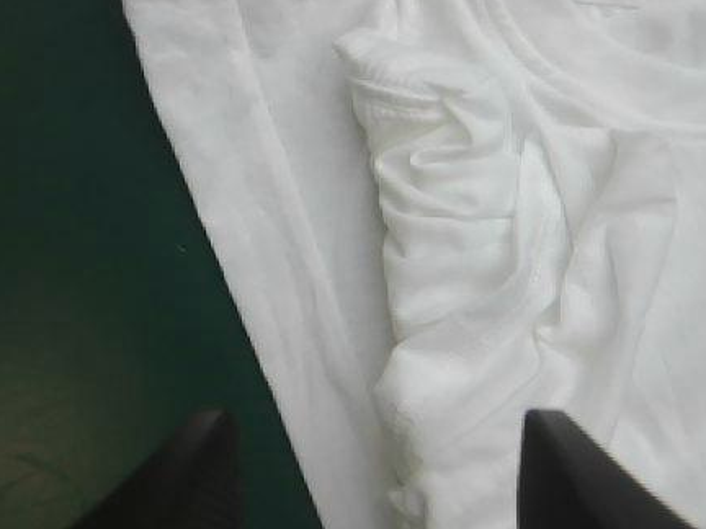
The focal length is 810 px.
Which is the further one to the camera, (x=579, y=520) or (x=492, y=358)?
(x=492, y=358)

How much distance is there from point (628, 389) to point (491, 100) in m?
0.10

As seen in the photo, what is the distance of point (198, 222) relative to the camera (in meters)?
0.26

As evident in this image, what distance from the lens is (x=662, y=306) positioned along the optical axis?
0.855ft

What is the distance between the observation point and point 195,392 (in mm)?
263

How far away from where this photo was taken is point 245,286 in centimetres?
25.8

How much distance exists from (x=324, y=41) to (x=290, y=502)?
0.15 m

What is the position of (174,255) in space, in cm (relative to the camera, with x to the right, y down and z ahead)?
(-5.8, -0.3, 26.4)

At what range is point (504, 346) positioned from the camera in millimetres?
260

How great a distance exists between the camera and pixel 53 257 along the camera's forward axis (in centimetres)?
26.5

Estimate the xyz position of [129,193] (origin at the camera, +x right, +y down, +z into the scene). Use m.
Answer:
(-0.072, -0.023, 0.265)

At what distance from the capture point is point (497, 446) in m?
0.24

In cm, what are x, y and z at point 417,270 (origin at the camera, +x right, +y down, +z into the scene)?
(2.1, 0.2, 25.9)

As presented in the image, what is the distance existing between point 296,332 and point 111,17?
0.388 ft

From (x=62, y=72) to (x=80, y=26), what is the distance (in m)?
0.02

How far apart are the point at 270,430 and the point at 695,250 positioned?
15.0 centimetres

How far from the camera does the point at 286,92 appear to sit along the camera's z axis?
26.3cm

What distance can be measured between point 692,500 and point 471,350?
86 mm

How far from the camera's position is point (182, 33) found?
254 mm

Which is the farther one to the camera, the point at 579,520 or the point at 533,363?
the point at 533,363
